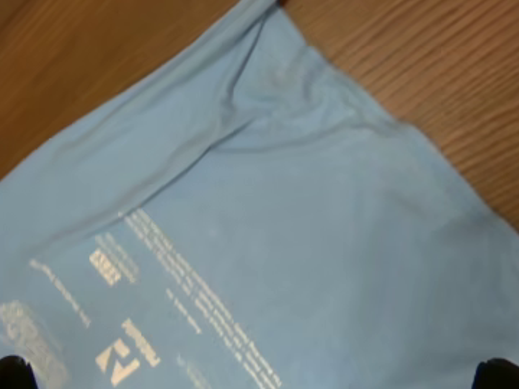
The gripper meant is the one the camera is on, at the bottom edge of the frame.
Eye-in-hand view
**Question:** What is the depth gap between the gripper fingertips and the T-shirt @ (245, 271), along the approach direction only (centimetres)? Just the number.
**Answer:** 32

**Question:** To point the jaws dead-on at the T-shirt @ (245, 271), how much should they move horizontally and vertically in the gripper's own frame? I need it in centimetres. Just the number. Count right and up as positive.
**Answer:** [-1, -17]

